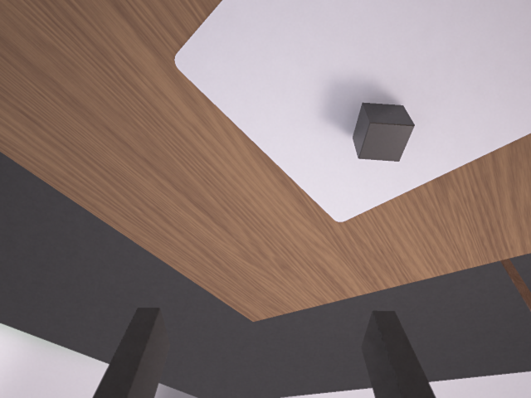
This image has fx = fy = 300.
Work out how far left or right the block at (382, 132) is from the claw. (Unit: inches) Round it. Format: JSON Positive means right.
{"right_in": 5}
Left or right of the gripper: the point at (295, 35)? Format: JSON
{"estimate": "right"}
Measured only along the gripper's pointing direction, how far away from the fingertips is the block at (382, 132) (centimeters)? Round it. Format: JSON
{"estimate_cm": 28}
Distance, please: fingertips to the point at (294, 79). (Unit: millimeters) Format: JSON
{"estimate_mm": 332}
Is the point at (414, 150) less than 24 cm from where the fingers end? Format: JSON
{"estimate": false}
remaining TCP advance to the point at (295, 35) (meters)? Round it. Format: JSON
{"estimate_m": 0.32}
